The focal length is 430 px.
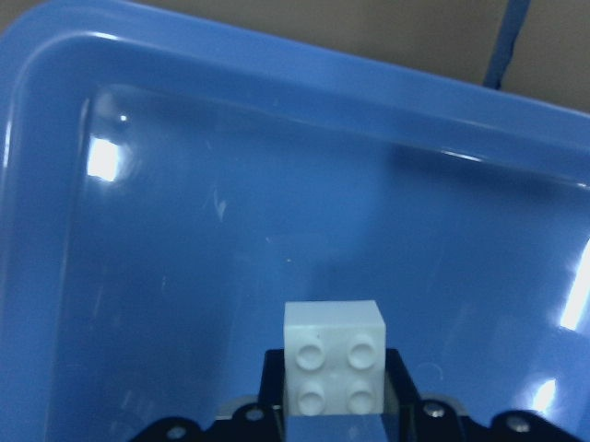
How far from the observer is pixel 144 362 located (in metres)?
0.195

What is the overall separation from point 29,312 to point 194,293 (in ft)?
0.209

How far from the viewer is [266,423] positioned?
110 mm

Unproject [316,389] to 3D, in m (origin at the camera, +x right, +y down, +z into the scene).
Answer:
(0.006, 0.054, 0.138)

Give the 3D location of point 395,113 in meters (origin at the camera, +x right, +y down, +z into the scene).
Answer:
(0.038, -0.042, 0.164)

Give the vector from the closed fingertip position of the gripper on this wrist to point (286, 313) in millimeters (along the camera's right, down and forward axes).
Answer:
(-16, -26, -13)

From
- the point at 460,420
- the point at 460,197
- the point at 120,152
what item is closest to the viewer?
the point at 460,420

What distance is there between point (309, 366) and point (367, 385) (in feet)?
0.065

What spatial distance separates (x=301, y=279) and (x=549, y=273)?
124 millimetres

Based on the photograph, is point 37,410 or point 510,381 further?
point 510,381

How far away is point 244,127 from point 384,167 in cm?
6.4

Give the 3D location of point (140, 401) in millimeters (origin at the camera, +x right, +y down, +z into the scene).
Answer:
(-73, 83, 199)

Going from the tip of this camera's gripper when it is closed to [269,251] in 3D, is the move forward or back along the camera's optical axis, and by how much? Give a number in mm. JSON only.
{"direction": "forward", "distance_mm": 32}

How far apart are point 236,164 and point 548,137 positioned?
12.5 cm

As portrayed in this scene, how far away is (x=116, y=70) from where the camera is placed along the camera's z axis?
0.160 m

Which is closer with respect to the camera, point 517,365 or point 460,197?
point 460,197

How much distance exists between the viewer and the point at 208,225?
0.612ft

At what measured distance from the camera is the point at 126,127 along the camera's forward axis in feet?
0.574

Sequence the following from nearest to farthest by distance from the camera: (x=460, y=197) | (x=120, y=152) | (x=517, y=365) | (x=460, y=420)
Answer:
(x=460, y=420), (x=120, y=152), (x=460, y=197), (x=517, y=365)

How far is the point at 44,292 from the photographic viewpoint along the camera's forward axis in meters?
0.175

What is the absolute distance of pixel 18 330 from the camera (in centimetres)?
16.3

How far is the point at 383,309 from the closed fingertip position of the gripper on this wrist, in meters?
0.055

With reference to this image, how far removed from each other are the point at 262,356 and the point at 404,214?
0.094m

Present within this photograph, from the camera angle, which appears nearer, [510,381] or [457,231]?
[457,231]

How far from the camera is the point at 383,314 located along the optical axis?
205mm

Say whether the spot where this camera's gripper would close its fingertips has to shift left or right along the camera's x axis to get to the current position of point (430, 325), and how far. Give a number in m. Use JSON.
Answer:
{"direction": "right", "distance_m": 0.053}

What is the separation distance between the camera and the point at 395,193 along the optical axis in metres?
0.194
